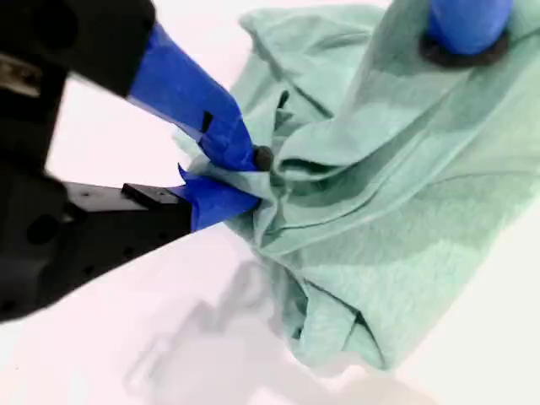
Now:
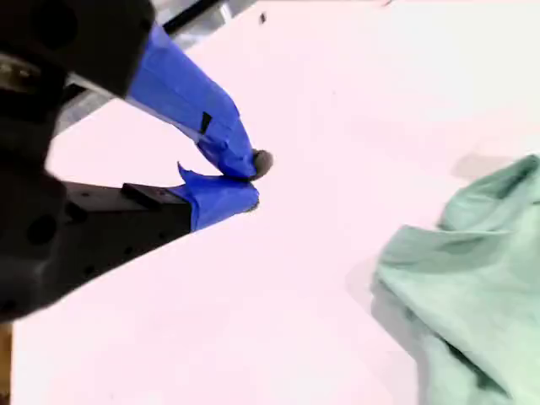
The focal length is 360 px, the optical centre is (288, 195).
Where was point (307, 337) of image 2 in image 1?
[151, 273]
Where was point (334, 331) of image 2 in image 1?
[173, 263]
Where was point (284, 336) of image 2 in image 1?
[132, 277]
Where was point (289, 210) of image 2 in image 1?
[125, 142]
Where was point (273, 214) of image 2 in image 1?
[111, 150]
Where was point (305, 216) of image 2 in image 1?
[140, 147]
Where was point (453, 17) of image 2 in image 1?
out of view
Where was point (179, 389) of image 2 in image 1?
[49, 343]
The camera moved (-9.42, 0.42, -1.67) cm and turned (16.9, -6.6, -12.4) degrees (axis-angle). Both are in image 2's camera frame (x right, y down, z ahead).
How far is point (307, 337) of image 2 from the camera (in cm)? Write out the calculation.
In image 1: (151, 273)
Lens distortion: too large to triangulate
Depth by eye ≈ 24.4 cm
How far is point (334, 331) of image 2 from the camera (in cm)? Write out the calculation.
In image 1: (173, 263)
Lens distortion: too large to triangulate
Depth by eye ≈ 23.8 cm
